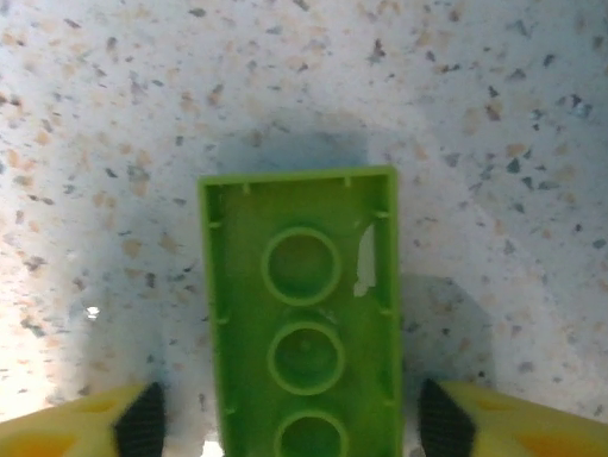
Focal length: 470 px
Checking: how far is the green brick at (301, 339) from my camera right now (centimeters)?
8.1
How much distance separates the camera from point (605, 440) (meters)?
0.066
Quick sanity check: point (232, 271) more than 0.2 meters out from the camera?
No.
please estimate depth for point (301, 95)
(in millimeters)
85
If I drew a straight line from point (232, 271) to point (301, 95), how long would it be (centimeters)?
3.4
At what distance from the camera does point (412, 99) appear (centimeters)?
8.6
